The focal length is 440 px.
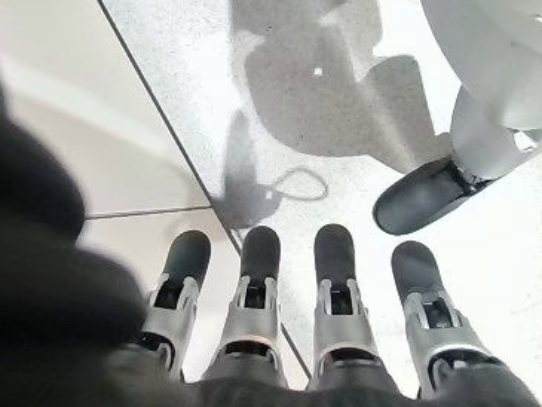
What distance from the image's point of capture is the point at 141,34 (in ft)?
1.951

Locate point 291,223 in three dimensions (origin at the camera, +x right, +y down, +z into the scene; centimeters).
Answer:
(2.6, 2.6, 56.2)

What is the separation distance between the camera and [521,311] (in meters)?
0.522

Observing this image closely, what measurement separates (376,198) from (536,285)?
210 millimetres

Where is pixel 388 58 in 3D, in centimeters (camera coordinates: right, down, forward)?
(13.8, -16.9, 54.9)

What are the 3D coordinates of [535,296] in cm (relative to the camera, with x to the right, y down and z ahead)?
(30.9, 11.0, 51.9)

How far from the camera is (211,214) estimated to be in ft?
1.561

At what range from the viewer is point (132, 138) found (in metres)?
0.391

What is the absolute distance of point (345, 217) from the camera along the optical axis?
1.819 ft

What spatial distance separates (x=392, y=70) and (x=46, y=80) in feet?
1.272

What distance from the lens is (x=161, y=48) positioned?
1.940 ft

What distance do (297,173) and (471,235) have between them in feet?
0.724

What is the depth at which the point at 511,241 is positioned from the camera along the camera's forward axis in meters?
0.524

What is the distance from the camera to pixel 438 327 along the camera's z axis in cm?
9.6

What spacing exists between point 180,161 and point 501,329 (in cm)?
42.3

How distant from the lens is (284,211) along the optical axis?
56.4cm

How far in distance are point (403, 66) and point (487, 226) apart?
8.41 inches

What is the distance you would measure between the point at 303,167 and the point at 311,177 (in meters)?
0.016
